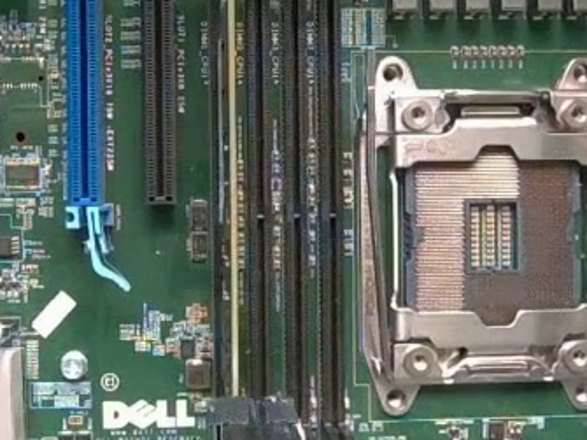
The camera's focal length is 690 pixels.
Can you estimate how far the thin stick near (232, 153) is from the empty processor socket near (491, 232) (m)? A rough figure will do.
approximately 0.08 m

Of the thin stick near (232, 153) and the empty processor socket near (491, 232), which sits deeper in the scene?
the empty processor socket

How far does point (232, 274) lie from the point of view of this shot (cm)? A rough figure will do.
approximately 19 cm

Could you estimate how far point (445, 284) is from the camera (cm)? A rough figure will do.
approximately 20 cm

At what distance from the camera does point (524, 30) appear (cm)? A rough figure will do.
approximately 21 cm

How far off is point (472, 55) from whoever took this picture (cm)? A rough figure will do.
approximately 21 cm

